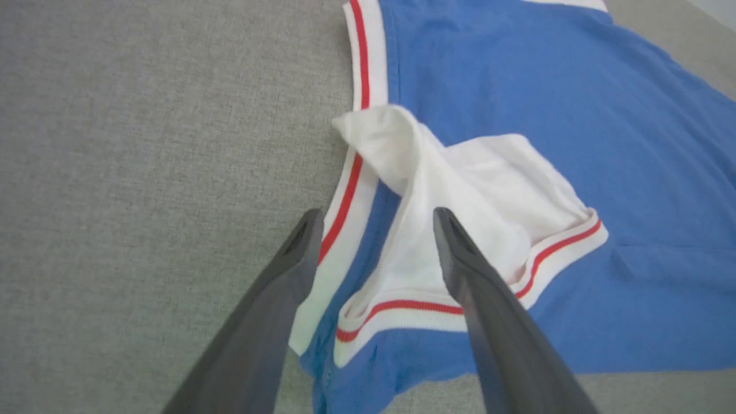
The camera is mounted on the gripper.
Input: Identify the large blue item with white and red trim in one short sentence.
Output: It is a piece of fabric that looks like a garment.
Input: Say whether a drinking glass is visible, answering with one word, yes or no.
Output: No
Input: depth check: the spot at (x=460, y=230) vs pixel (x=148, y=287), which is farther
Output: Comparing pixel (x=148, y=287) and the spot at (x=460, y=230), the more distant object is pixel (x=148, y=287).
Input: Please tell me the depth of pixel (x=482, y=188) as seen from the camera.
Output: From where the picture was taken, pixel (x=482, y=188) is about 0.16 meters away.
Input: I'm wondering how far the spot at (x=460, y=230) is from pixel (x=674, y=249).
Output: distance from pixel (x=674, y=249) to the spot at (x=460, y=230) is roughly 0.21 meters
Input: Estimate the distance between the camera and pixel (x=271, y=283).
Output: The distance between the lens and pixel (x=271, y=283) is 0.07 meters.
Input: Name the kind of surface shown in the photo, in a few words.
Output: A plain grey, fabric-like surface.
